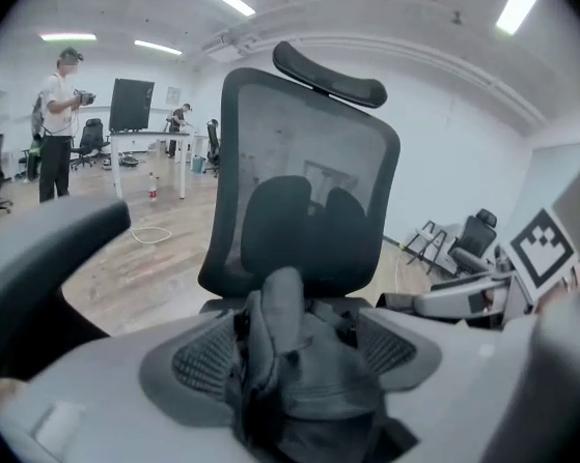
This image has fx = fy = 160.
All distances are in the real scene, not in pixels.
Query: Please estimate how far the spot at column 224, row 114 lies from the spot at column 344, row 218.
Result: I'd say 0.374m.
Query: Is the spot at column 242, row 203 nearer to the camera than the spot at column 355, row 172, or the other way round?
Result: The spot at column 242, row 203 is the nearer one.
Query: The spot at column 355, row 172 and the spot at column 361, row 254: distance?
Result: 0.225m or so.
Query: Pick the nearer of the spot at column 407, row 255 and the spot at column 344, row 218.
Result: The closer one is the spot at column 344, row 218.
